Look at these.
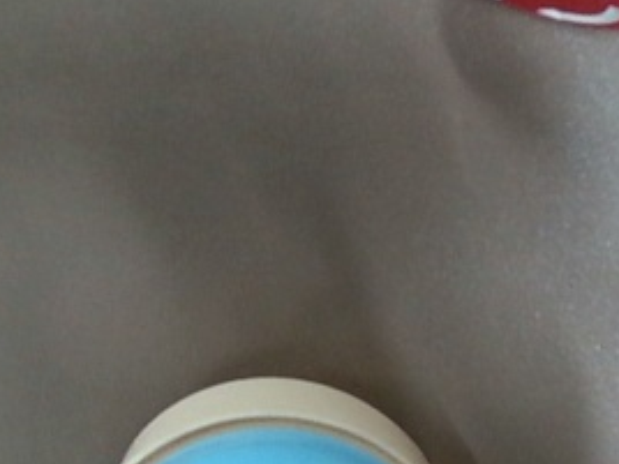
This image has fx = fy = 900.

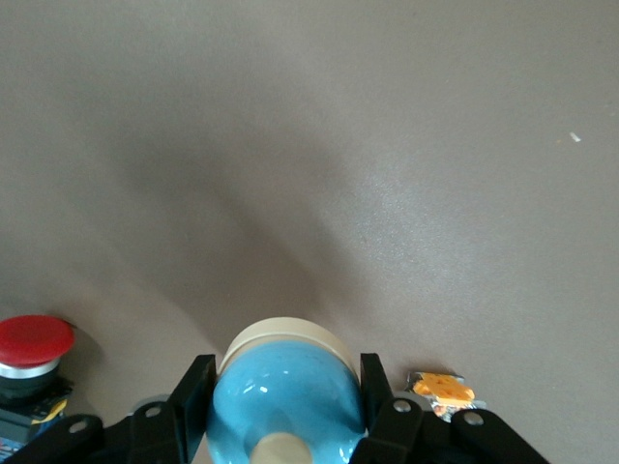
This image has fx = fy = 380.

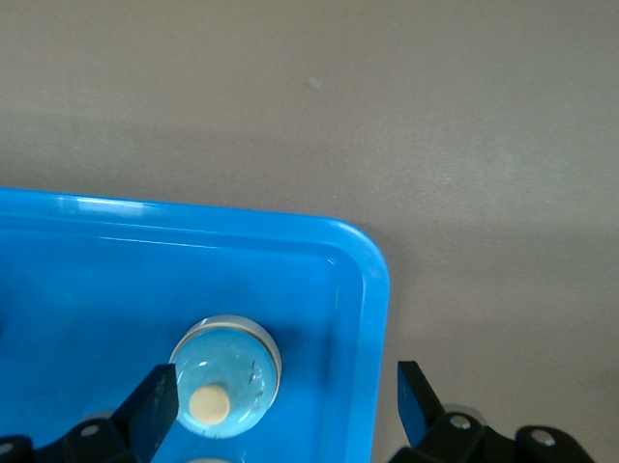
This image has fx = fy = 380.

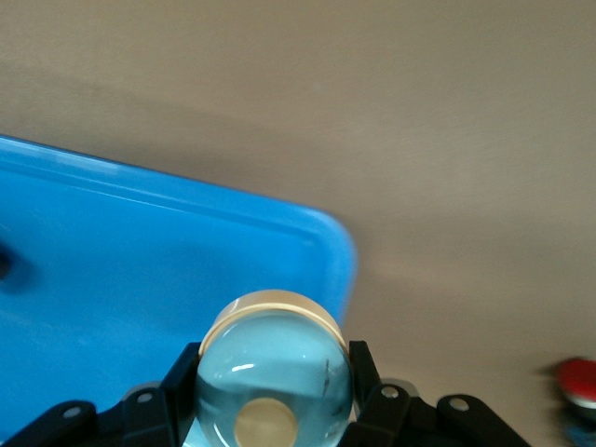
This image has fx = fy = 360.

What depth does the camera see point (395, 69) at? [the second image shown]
Approximately 18.5 cm
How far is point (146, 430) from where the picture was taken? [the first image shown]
Approximately 15.1 cm
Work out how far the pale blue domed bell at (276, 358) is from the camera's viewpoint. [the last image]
Approximately 12.0 cm
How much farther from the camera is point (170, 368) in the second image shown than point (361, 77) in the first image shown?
6.5 cm
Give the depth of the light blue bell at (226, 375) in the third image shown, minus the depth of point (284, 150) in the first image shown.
3.7 cm
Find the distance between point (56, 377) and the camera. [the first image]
Approximately 15.8 cm
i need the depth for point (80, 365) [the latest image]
Approximately 25.5 cm
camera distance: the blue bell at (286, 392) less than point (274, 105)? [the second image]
Yes
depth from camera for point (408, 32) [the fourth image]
Approximately 22.9 cm
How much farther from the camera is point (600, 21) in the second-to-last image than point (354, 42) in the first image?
6.9 cm
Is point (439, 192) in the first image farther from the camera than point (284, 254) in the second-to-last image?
No
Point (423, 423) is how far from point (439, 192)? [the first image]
Approximately 4.0 cm
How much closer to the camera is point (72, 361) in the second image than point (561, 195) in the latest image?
4.5 cm
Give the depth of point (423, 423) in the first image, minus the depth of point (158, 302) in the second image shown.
-5.3 cm
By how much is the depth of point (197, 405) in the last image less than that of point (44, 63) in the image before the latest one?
8.1 cm
